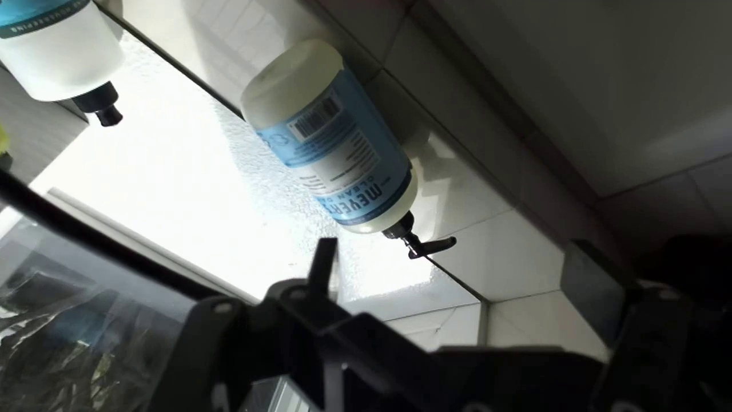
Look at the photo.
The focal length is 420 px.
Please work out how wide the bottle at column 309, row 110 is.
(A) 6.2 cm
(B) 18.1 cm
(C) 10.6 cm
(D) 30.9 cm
A
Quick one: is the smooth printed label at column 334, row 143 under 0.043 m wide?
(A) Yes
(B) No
B
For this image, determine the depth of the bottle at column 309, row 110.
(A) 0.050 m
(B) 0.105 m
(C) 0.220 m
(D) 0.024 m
C
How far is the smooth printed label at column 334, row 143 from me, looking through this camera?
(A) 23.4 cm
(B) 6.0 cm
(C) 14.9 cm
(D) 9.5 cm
A
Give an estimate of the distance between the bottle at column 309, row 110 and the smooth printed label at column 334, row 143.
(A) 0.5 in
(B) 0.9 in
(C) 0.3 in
B
